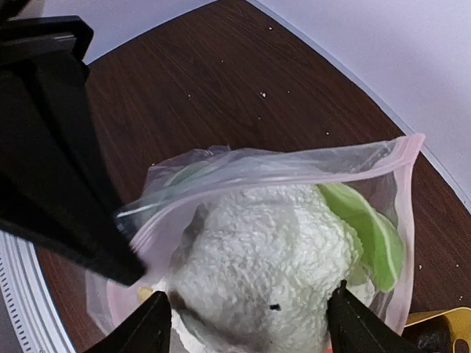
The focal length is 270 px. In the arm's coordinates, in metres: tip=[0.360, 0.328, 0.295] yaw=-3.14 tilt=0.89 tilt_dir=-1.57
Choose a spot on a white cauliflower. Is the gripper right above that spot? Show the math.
White cauliflower: pixel (264, 268)
Where the gripper would land: (248, 305)
Gap right in the picture ≈ 0.006 m
Gap up in the picture ≈ 0.014 m
Picture right, in the arm's axes = (cos(yaw), sin(yaw)) = (cos(-3.14), sin(-3.14)) = (-1.000, -0.002)
Picture up, in the arm's axes = (-sin(yaw), cos(yaw)) = (0.002, -1.000)
Move = gap right × picture right + gap up × picture up = 0.006 × (-1.000, -0.002) + 0.014 × (0.002, -1.000) = (-0.006, -0.014) m
New position = tip + move = (0.360, 0.328) + (-0.006, -0.014) = (0.354, 0.314) m
Length of the move = √((-0.006)² + (-0.014)²) = 0.015 m
Lined up (within 0.02 m)? 0.015 < 0.02, so yes
